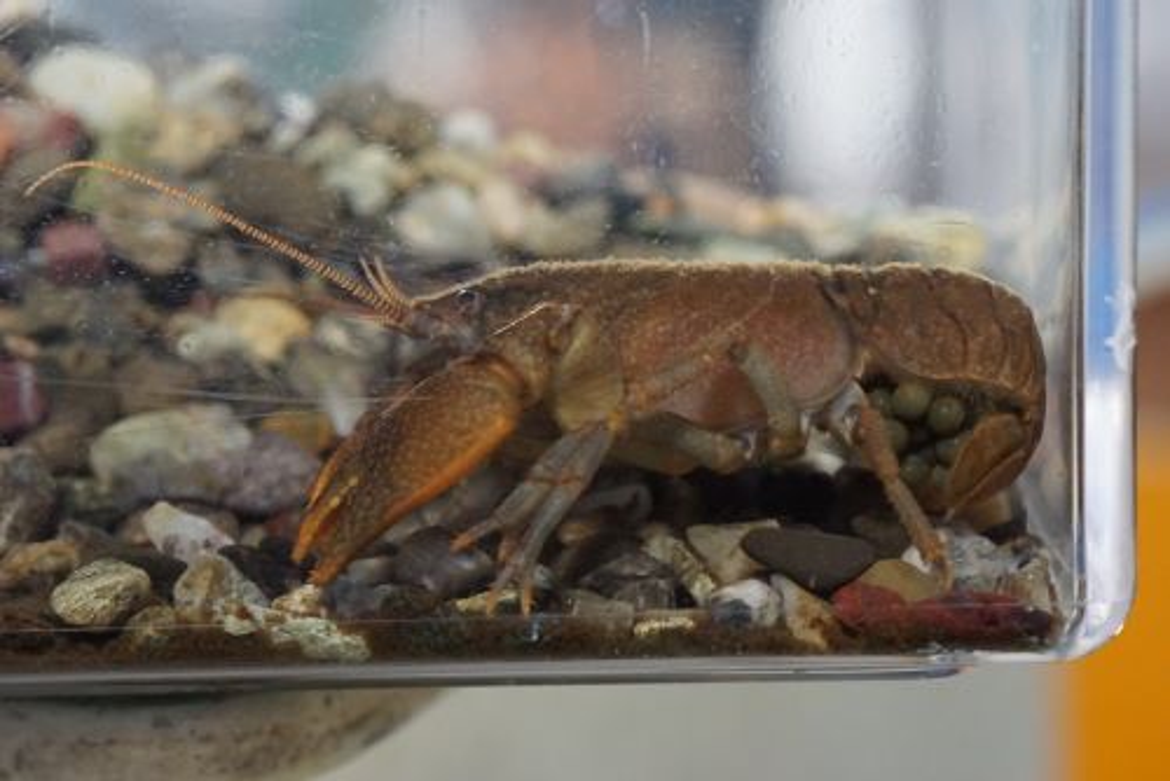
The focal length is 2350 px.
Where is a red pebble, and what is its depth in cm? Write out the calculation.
Pixel: (939, 616)
Opposite edges: (834, 609), (1051, 623)
Size in pixels = √((1051 - 834)² + (623 - 609)²) = 217 px
Actual size ≈ 2.2 cm
Depth = focal length · actual size / size in pixels = 2350 · 2.2 / 217 = 23.8 cm
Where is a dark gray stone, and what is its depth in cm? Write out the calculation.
Pixel: (810, 555)
Opposite edges: (742, 543), (869, 564)
Size in pixels = √((869 - 742)² + (564 - 543)²) = 129 px
Actual size ≈ 1.3 cm
Depth = focal length · actual size / size in pixels = 2350 · 1.3 / 129 = 23.7 cm
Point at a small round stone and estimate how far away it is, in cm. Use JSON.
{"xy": [101, 595], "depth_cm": 22.9}
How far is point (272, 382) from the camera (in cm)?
23.4
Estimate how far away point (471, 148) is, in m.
0.234
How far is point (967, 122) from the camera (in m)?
0.243
